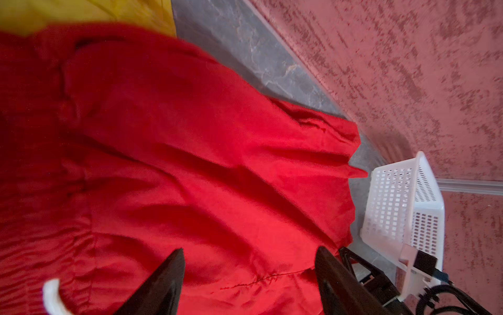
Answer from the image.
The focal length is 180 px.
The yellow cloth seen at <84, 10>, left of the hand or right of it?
left

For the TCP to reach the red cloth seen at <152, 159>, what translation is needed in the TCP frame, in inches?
left 4, up 0 and forward 4

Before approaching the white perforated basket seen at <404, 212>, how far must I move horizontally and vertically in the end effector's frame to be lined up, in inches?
right 13 and down 7

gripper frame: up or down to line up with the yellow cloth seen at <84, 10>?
up

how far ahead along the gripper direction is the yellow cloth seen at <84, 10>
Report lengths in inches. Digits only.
5

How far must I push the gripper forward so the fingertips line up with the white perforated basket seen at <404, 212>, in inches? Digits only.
9

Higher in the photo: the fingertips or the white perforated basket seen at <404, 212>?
the white perforated basket seen at <404, 212>

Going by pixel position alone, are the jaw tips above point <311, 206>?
no

